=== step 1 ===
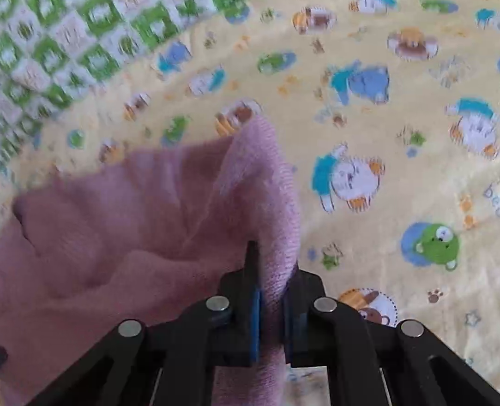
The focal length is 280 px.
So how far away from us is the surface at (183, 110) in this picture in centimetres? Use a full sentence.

From where the picture was taken, the surface at (183, 110) is about 19.8cm away.

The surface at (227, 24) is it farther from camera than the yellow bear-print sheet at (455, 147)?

yes

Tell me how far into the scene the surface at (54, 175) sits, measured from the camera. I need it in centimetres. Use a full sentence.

The photo places the surface at (54, 175) at a depth of 25.7cm.

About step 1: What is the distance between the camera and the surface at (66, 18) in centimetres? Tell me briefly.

The depth at the surface at (66, 18) is 18.6cm.

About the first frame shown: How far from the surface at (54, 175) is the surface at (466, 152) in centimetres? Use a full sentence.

The distance separating the surface at (466, 152) and the surface at (54, 175) is roughly 35.2cm.

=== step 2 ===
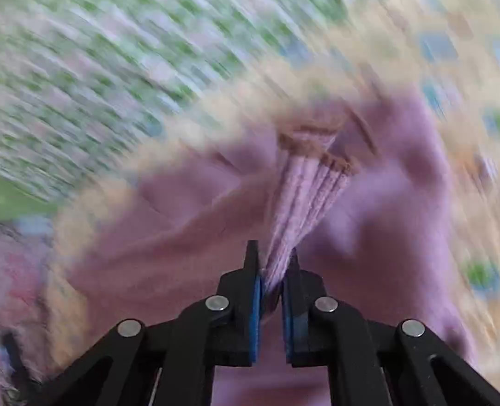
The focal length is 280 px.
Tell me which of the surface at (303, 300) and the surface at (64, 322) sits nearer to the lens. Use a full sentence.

Of the surface at (303, 300) and the surface at (64, 322), the camera is closer to the surface at (303, 300).

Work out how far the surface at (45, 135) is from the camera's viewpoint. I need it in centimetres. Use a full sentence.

From the viewpoint of this photo, the surface at (45, 135) is 39.4cm away.

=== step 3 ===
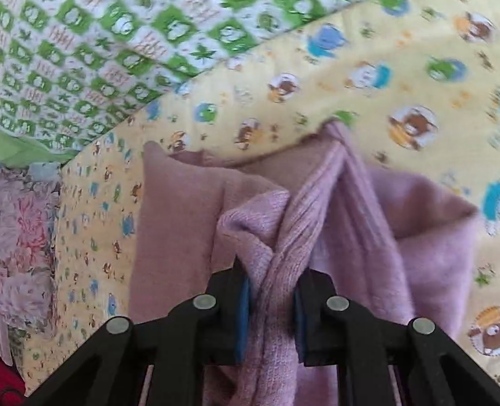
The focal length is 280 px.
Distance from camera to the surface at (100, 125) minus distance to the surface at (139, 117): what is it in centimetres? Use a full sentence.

Relative to the surface at (139, 117), the surface at (100, 125) is further back by 6.9cm.

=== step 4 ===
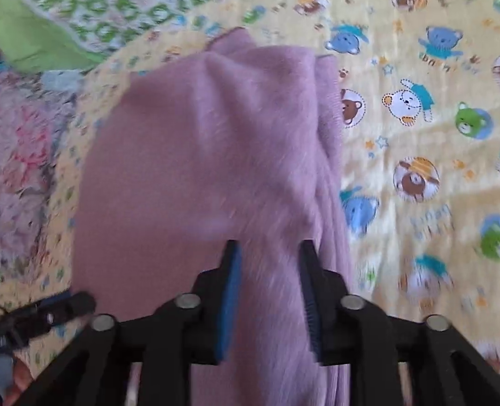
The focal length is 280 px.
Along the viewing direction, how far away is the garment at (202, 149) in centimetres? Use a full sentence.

From where the picture was taken, the garment at (202, 149) is about 17.9cm away.

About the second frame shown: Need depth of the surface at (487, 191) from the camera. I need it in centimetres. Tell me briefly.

The surface at (487, 191) is at a depth of 15.1cm.

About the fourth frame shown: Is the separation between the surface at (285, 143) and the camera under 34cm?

yes

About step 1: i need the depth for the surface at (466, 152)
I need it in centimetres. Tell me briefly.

The surface at (466, 152) is at a depth of 11.0cm.

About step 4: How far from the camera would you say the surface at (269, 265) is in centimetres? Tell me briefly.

Measured from the camera, the surface at (269, 265) is 13.9cm away.

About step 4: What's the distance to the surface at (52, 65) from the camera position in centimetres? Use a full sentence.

From where the picture was taken, the surface at (52, 65) is about 45.2cm away.

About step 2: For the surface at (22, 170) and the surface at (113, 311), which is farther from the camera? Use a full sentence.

Comparing how far the surface at (22, 170) and the surface at (113, 311) are from the camera, the farther is the surface at (22, 170).

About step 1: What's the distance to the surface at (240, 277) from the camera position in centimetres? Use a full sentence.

The surface at (240, 277) has a depth from the camera of 9.4cm.

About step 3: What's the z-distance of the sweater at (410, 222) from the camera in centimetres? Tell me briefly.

The sweater at (410, 222) appears at a camera distance of 12.8cm.

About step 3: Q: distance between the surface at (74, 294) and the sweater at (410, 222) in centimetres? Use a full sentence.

The Euclidean distance from the surface at (74, 294) to the sweater at (410, 222) measures 55.3cm.

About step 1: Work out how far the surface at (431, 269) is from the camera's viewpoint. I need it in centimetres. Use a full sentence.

The photo places the surface at (431, 269) at a depth of 11.1cm.

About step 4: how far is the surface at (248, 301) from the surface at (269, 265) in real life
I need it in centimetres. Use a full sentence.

The 3D distance between the surface at (269, 265) and the surface at (248, 301) comes to 2.1cm.

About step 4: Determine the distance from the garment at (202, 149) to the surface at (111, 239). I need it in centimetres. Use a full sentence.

The Euclidean distance from the garment at (202, 149) to the surface at (111, 239) measures 9.7cm.

